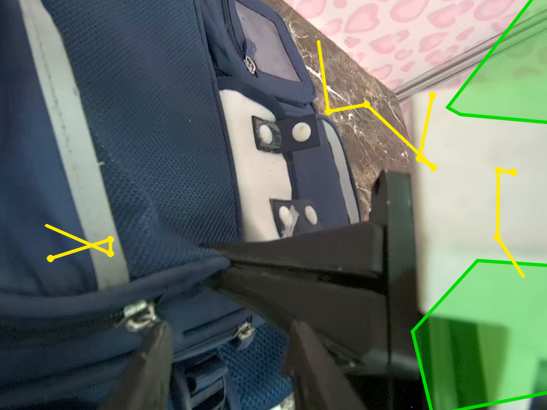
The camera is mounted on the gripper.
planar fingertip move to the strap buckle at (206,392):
Left 0.01 m, down 0.09 m.
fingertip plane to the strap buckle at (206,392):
0.03 m.
